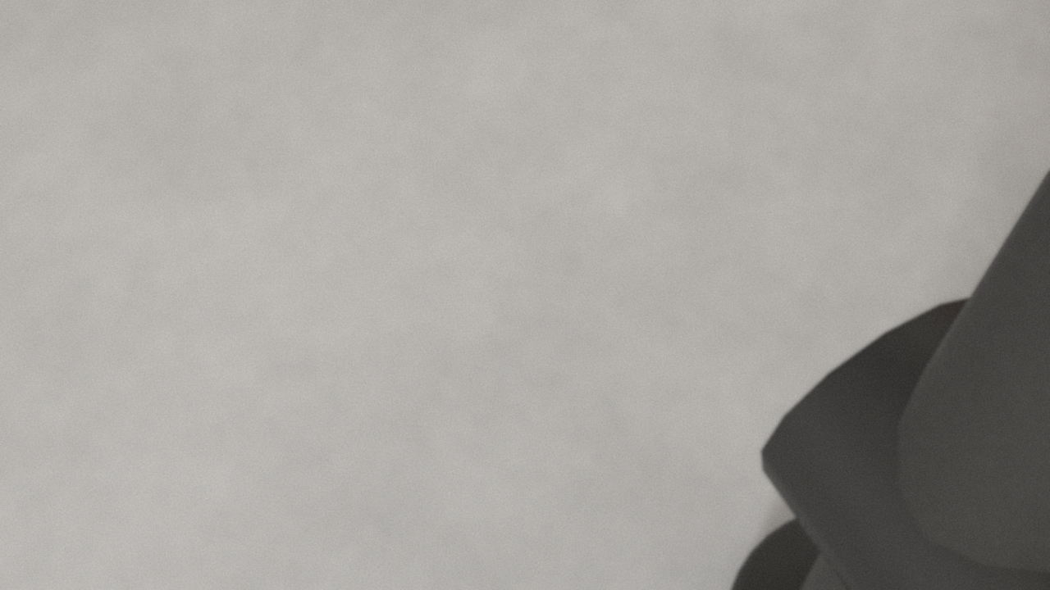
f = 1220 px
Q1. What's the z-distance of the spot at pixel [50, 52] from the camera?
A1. 67.3 cm

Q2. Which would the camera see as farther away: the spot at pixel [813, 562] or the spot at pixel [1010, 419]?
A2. the spot at pixel [813, 562]

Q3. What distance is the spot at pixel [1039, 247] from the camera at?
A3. 24.7 cm

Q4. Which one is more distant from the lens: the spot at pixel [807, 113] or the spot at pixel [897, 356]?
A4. the spot at pixel [807, 113]

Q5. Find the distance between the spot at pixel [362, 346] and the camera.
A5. 57.0 cm

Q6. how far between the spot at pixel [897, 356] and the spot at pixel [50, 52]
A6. 52.0 cm

